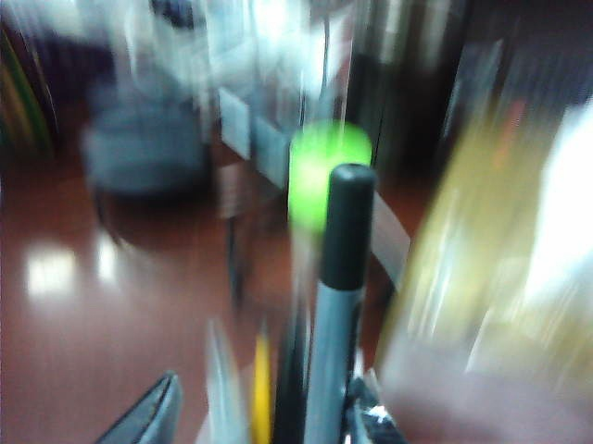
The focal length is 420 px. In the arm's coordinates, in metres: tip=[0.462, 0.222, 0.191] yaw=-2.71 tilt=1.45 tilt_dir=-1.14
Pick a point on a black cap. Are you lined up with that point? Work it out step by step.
Black cap: at (350, 267)
Spot straight below the gripper: below the image
Gap right in the image ≈ 0.019 m
Gap up in the image ≈ 0.002 m
Image right, in the arm's axes = (cos(yaw), sin(yaw)) = (cos(-2.71), sin(-2.71)) = (-0.908, -0.418)
Image up, in the arm's axes = (-sin(yaw), cos(yaw)) = (0.418, -0.908)
Move = gap right × image right + gap up × image up = 0.019 × (-0.908, -0.418) + 0.002 × (0.418, -0.908) = (-0.016, -0.010) m
Goal = tip + move = (0.462, 0.222) + (-0.016, -0.010) = (0.446, 0.212) m
Distance to move = √((-0.016)² + (-0.010)²) = 0.019 m
Lined up (within 0.02 m)? 0.019 < 0.02, so yes
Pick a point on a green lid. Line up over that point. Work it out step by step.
Green lid: at (324, 145)
Spot straight below the gripper: below the image
Gap right in the image ≈ 0.020 m
Gap up in the image ≈ 0.198 m
Image right, in the arm's axes = (cos(yaw), sin(yaw)) = (cos(-2.71), sin(-2.71)) = (-0.908, -0.418)
Image up, in the arm's axes = (-sin(yaw), cos(yaw)) = (0.418, -0.908)
Move = gap right × image right + gap up × image up = 0.020 × (-0.908, -0.418) + 0.198 × (0.418, -0.908) = (0.065, -0.188) m
Goal = tip + move = (0.462, 0.222) + (0.065, -0.188) = (0.527, 0.034) m
Distance to move = √(0.065² + (-0.188)²) = 0.199 m
Lined up before the move (within 0.02 m)? 0.199 ≥ 0.02, so no
